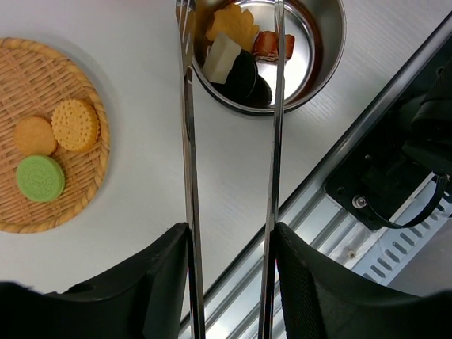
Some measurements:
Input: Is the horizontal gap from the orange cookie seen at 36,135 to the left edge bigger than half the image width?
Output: no
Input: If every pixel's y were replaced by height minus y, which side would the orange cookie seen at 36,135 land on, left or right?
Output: left
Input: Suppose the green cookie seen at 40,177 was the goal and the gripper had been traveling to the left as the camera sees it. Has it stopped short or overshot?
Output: stopped short
